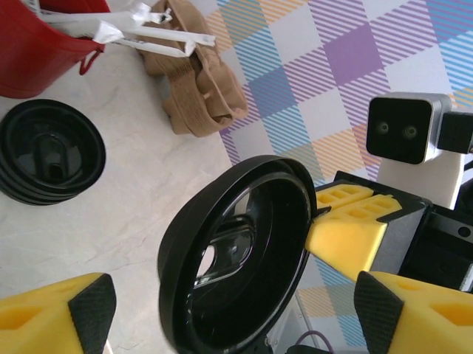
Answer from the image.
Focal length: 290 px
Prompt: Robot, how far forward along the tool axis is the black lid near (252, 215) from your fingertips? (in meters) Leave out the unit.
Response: 0.048

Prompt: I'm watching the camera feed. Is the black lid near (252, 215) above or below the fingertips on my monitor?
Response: above

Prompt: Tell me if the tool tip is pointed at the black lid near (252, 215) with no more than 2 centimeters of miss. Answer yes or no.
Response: yes

